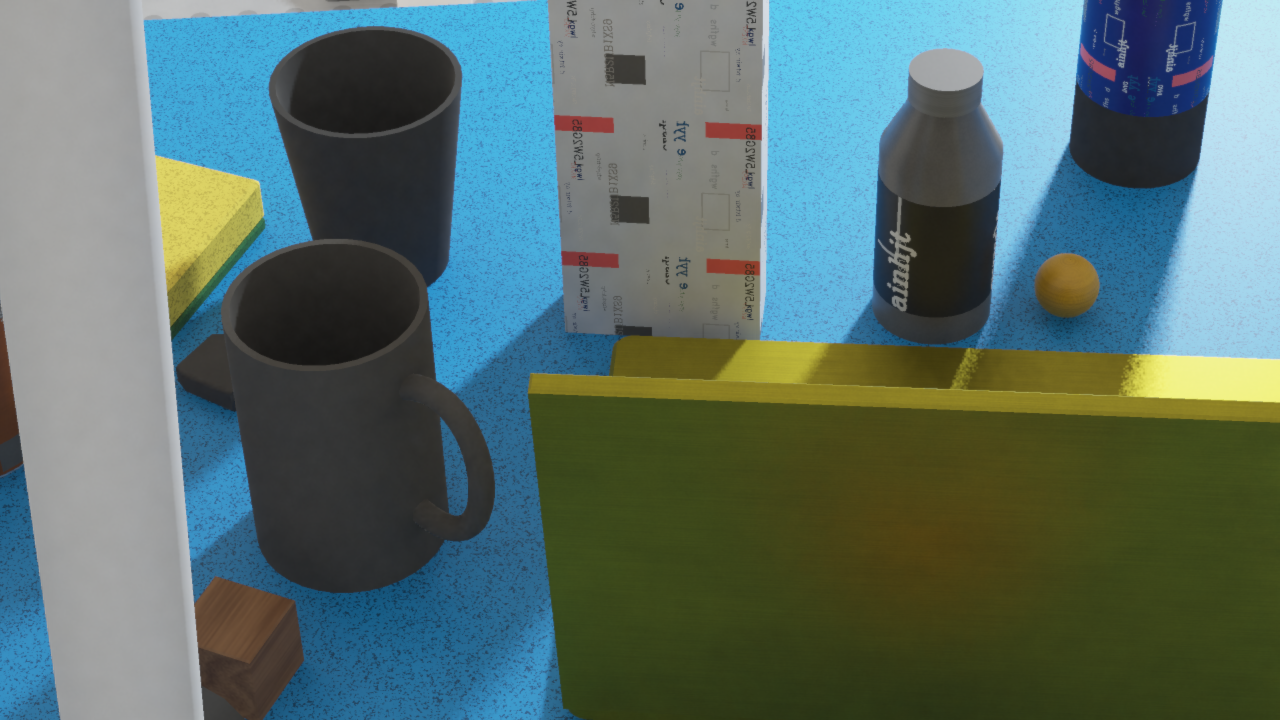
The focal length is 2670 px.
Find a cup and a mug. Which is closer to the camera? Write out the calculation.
Cup: at (377, 168), depth ≈ 110.7 cm
Mug: at (347, 422), depth ≈ 97.5 cm
Depths: 97.5 < 110.7
Closer: mug
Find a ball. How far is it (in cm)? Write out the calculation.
Pixel: (1066, 285)
Edges: (1034, 285), (1098, 285)
Apparent span = 1098 - 1034 = 64 px
Actual span ≈ 2.7 cm
Distance from the camera = focal length * actual span / apparent span = 2670 * 2.7 / 64 = 112.6 cm
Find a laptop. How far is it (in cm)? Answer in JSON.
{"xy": [911, 533], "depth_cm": 87.1}
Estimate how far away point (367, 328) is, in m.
1.038
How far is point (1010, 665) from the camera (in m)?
0.928
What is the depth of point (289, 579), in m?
1.037
